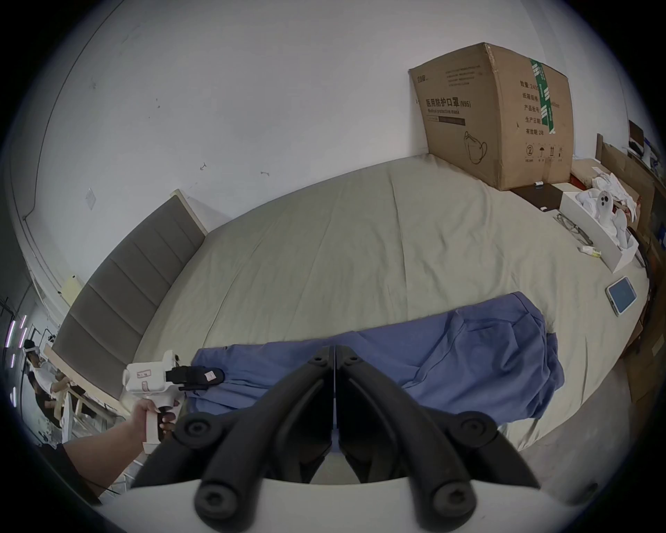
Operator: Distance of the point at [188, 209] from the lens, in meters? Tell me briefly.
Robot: Along the camera's viewing axis, the point at [188, 209] is 1.028 meters out.
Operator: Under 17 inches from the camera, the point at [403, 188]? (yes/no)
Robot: no
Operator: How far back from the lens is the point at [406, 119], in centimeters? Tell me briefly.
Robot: From the lens, the point at [406, 119] is about 81.0 centimeters away.
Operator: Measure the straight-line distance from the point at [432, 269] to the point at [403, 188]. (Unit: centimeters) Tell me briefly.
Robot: The estimated distance from the point at [403, 188] to the point at [432, 269] is 40.8 centimeters.
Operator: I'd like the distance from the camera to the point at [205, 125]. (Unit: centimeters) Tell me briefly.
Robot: Along the camera's viewing axis, the point at [205, 125] is 74.9 centimeters out.
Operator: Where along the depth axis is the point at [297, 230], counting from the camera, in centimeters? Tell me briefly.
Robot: The camera sees the point at [297, 230] at a depth of 66.2 centimeters.
